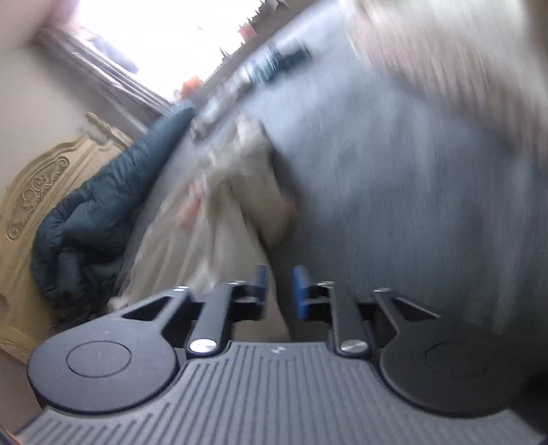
Q1. Which is closer to where the photo was taken from, the surface at (x=435, y=164) or the surface at (x=347, y=206)? Answer in a sentence.
A1. Between the surface at (x=347, y=206) and the surface at (x=435, y=164), the nearer to the camera turns out to be the surface at (x=435, y=164).

Q2. the depth at the surface at (x=392, y=252)? Answer in a sentence.
A2. From the lens, the surface at (x=392, y=252) is about 6.8 in away.

Q3. What is the distance between the camera and the surface at (x=420, y=254)? Answer in a sentence.
A3. Measured from the camera, the surface at (x=420, y=254) is 6.1 in away.

